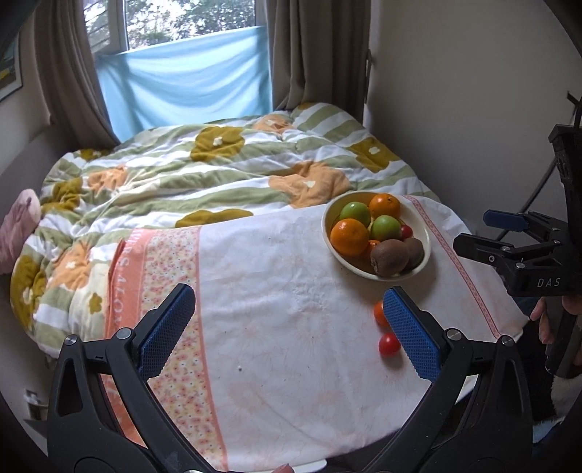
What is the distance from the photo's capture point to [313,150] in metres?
0.862

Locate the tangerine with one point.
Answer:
(379, 313)

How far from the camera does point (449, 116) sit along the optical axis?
2.303 feet

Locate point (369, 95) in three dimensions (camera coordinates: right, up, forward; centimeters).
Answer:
(51.0, 81.7, 120.6)

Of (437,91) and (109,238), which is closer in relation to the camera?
(109,238)

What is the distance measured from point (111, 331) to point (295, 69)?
125.7 centimetres

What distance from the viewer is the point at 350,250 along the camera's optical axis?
310mm

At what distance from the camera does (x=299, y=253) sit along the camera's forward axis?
1.176 ft

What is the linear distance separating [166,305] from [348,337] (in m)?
0.253

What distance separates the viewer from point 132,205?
2.288 feet

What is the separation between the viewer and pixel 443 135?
77.1 cm

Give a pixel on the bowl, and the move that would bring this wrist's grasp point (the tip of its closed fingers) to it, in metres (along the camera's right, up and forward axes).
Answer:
[424, 251], offset (0.223, -0.013, 0.190)

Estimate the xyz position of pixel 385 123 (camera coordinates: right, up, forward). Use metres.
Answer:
(0.571, 0.591, 1.159)

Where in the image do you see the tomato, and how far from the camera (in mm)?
(389, 344), 232 mm

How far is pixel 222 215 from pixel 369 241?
463mm

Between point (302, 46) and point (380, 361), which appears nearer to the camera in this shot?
point (380, 361)

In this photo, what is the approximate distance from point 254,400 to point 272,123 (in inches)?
44.26

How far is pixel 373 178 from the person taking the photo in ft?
2.573

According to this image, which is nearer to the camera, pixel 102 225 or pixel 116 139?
pixel 102 225

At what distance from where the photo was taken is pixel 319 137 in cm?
94.1
